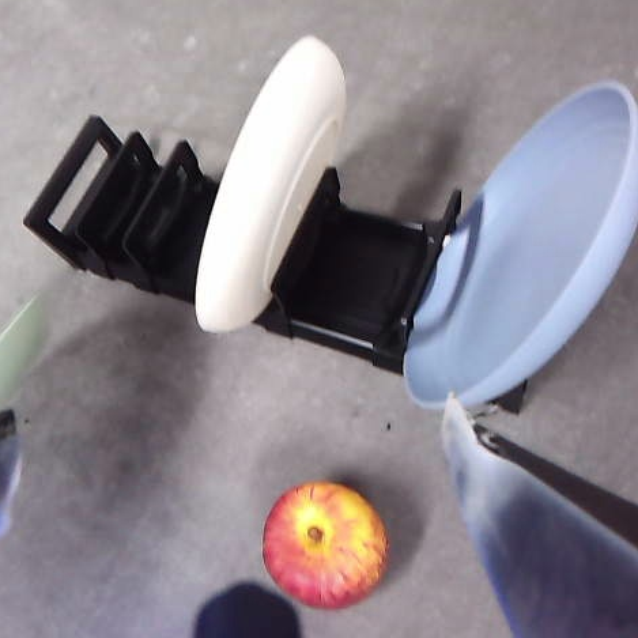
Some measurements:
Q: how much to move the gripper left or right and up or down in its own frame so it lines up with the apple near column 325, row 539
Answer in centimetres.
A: 5.0 centimetres right and 17.4 centimetres down
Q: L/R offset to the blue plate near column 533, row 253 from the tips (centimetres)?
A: 17.3 centimetres right
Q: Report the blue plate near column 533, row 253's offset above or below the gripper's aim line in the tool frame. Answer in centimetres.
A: 2.7 centimetres down
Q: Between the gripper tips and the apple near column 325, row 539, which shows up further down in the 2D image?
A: the apple near column 325, row 539
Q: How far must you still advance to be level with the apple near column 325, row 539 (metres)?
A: 0.161 metres
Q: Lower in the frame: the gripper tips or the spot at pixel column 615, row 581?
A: the spot at pixel column 615, row 581
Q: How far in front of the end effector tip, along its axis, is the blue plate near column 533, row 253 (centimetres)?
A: 23.1 centimetres
